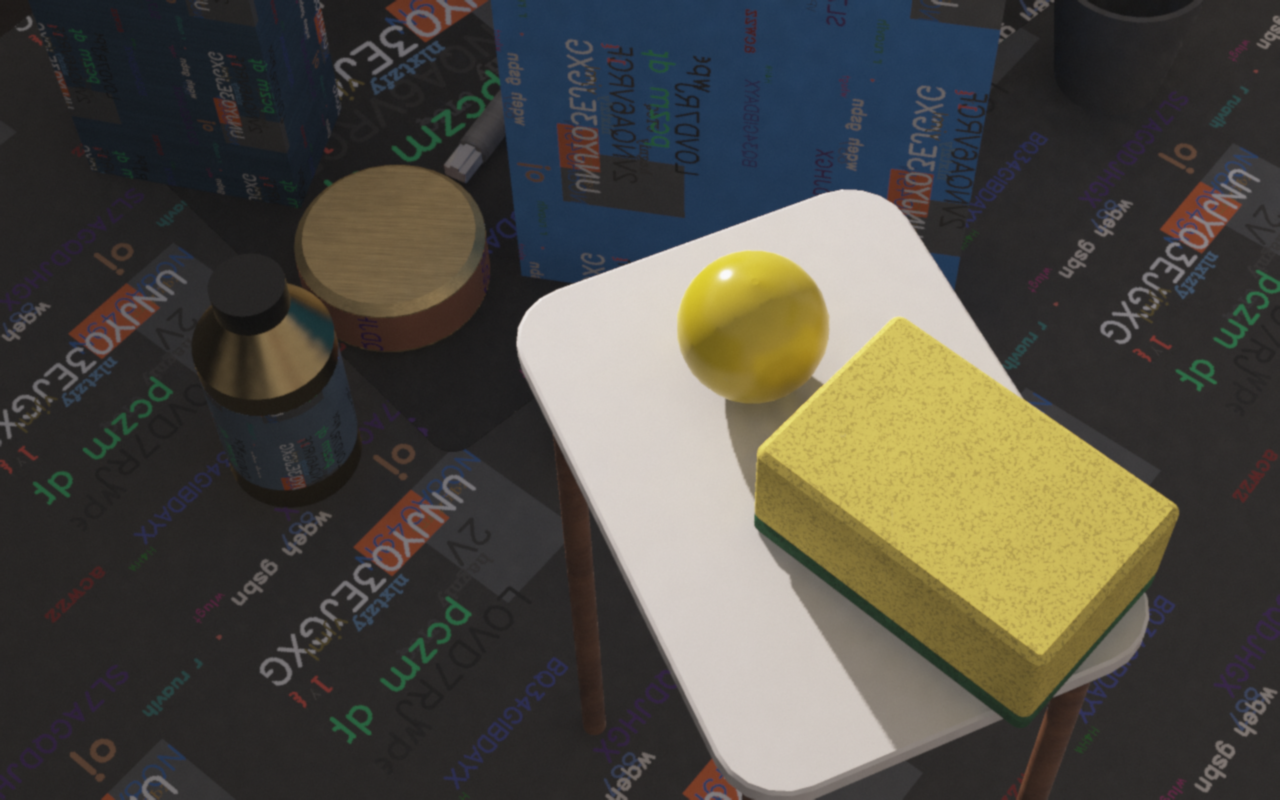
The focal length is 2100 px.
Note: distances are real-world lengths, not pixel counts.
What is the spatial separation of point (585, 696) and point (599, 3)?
26.5 centimetres

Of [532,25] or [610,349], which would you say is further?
[532,25]

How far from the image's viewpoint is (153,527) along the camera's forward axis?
2.928ft

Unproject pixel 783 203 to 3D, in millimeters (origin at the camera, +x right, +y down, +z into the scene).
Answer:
(60, -82, 879)

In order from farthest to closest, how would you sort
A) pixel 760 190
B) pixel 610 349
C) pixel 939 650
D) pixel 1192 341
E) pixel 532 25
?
pixel 1192 341
pixel 760 190
pixel 532 25
pixel 610 349
pixel 939 650

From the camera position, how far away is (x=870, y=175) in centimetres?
85.3

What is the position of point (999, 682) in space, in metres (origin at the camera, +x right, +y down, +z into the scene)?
(0.091, 0.071, 0.531)

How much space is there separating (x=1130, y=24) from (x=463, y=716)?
425 mm

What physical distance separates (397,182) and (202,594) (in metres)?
0.206

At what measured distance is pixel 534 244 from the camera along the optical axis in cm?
93.7

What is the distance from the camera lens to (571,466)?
0.594 meters

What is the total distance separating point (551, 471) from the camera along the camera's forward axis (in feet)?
2.965

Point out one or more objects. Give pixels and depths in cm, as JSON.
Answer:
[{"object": "sponge", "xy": [960, 518], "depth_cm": 53.2}, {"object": "plug", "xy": [478, 142], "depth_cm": 98.5}]

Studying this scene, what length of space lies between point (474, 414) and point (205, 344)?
0.452ft

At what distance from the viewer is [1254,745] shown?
828mm

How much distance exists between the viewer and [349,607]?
2.854 ft

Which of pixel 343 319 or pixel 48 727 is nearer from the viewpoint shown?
pixel 48 727

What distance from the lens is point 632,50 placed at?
818 mm
